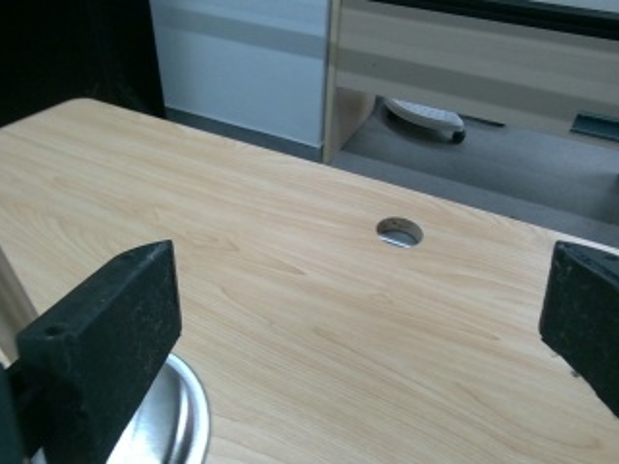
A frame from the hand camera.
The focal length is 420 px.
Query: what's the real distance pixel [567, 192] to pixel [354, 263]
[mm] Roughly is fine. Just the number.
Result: 1609
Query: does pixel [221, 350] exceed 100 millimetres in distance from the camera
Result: Yes
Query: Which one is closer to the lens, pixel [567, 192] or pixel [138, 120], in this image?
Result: pixel [138, 120]
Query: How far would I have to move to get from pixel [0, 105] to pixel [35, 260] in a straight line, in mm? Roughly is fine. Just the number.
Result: 1411
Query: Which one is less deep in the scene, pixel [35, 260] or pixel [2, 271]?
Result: pixel [2, 271]
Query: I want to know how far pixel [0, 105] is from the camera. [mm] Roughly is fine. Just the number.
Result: 1462
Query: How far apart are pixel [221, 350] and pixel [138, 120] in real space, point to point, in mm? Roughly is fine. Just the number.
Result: 430
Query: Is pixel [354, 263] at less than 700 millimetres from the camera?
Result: Yes
